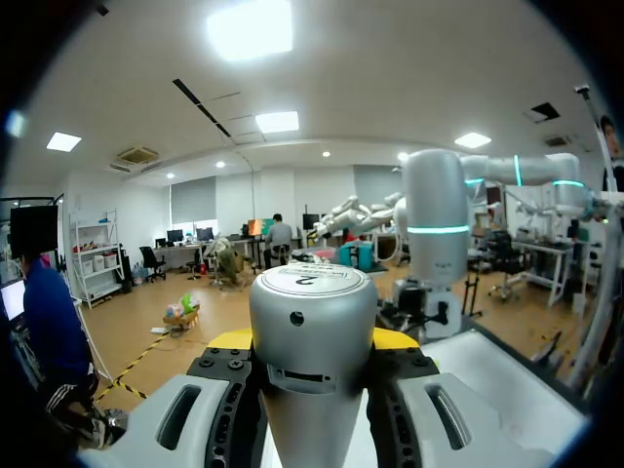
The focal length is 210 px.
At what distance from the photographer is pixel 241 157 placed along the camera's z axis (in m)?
3.800

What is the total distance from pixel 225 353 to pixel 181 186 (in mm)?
5952

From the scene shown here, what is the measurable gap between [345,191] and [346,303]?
4.871 m

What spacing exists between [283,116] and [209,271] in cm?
369.5

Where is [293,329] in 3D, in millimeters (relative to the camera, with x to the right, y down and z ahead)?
(-8, 29, 64)

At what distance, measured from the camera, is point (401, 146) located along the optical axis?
3.679 m

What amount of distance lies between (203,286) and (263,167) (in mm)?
3001

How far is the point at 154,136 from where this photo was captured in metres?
2.112

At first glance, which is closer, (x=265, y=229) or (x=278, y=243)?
(x=278, y=243)

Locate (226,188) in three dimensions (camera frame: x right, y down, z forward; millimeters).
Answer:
(-2252, -1317, 4686)

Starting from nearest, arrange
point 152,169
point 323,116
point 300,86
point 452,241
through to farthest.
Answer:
point 452,241, point 300,86, point 323,116, point 152,169

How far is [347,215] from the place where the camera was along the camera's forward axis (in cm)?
145.5

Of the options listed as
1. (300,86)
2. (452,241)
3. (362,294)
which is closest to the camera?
(362,294)

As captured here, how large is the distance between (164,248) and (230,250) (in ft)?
8.140

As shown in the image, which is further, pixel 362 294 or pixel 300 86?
pixel 300 86

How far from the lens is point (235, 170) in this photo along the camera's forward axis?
457.5 centimetres

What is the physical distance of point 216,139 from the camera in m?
2.939

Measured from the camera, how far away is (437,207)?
0.772 feet

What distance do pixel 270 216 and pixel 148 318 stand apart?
3.377 m

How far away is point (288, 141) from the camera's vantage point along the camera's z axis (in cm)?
344.4

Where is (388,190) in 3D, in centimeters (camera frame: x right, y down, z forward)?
(177.1, -126.3, 481.0)

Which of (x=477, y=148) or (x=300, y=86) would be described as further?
(x=477, y=148)

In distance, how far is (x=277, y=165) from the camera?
15.134ft
